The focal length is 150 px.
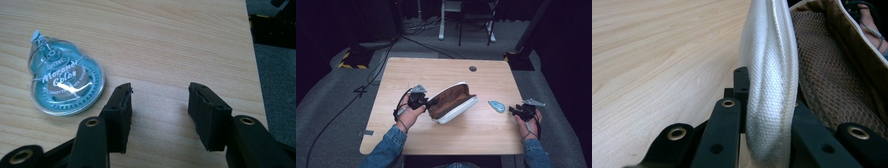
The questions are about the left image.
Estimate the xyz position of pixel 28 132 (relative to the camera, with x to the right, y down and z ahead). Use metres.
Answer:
(-0.082, 0.034, 0.104)

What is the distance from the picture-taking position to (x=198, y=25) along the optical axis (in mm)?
164

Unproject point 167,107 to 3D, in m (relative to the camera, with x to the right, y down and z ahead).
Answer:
(0.015, 0.018, 0.115)

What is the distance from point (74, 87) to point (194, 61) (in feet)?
0.337

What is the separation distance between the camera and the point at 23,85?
12.4 cm

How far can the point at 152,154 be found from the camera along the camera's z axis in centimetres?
9.8

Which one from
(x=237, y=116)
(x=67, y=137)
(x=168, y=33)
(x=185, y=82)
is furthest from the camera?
(x=168, y=33)

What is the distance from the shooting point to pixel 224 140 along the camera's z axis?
0.071m

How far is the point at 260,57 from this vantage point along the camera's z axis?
99.7 centimetres

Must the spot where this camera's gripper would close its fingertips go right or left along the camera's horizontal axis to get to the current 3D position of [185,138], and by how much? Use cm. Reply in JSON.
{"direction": "right", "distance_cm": 1.7}

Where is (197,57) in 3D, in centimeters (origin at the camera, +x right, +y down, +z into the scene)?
(4.7, -2.4, 14.1)

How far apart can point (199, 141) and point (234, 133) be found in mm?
44

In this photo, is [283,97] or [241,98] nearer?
[241,98]

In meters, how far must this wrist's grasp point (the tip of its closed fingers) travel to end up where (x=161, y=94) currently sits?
0.009

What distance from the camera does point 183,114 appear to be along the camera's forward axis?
11.2 cm

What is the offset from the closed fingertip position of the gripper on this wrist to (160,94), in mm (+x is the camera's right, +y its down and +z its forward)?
(1, 2, 8)

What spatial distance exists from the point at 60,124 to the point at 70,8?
143 millimetres

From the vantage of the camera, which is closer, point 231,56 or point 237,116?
point 237,116

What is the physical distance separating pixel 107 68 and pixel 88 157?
0.315 ft

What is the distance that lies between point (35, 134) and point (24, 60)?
76 millimetres

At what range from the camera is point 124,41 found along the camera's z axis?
0.151 meters

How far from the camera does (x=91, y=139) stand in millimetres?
54

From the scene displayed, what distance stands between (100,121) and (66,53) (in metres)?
0.089

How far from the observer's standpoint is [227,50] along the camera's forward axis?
14.5 cm

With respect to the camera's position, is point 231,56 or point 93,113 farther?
point 231,56

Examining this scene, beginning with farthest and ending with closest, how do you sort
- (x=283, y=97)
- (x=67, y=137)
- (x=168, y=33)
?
(x=283, y=97) → (x=168, y=33) → (x=67, y=137)

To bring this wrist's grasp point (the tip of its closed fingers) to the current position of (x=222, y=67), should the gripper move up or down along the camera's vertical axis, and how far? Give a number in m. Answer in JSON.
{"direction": "up", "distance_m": 0.022}
